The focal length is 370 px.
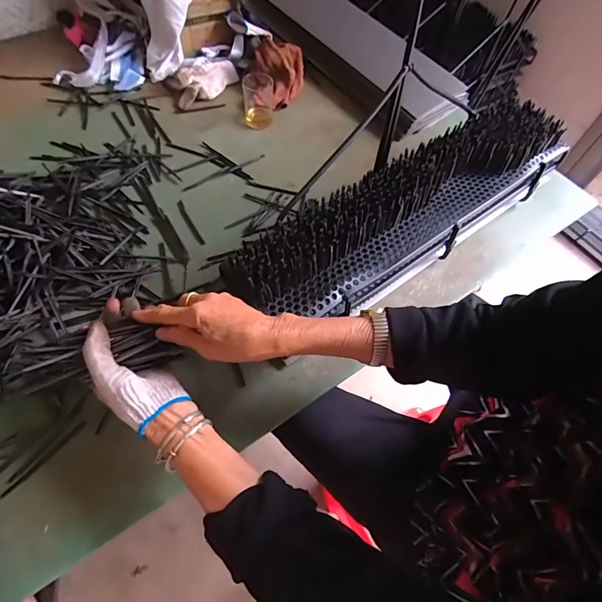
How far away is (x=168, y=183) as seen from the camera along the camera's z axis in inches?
26.14

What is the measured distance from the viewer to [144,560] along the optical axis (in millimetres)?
892

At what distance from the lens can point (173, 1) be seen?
2.383 feet

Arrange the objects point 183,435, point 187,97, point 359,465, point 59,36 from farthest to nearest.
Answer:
1. point 59,36
2. point 187,97
3. point 359,465
4. point 183,435

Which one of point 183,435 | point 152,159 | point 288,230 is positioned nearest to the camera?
point 183,435

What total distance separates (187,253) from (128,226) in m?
0.118

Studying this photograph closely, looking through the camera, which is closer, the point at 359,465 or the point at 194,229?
the point at 359,465

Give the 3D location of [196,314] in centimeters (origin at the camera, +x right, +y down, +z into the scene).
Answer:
(-10.9, 1.4, 38.7)

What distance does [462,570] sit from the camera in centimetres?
38.7

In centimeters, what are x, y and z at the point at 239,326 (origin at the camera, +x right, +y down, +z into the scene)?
(-6.2, 2.6, 37.7)

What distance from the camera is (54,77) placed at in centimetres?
78.3

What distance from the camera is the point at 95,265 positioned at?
558 millimetres

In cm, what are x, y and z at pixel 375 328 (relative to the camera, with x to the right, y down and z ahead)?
(7.6, 2.8, 38.5)

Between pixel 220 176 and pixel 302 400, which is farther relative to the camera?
pixel 220 176

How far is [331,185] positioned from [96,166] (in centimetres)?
42.0

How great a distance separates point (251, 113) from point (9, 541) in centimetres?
75.2

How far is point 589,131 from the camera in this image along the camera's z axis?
4.567ft

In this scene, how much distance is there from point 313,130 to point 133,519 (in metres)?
0.710

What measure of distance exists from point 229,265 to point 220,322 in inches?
4.83

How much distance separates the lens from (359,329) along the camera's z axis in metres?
0.384

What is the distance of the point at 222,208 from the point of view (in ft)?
2.107

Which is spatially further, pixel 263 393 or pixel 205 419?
pixel 263 393

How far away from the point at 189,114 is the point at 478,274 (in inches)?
24.70
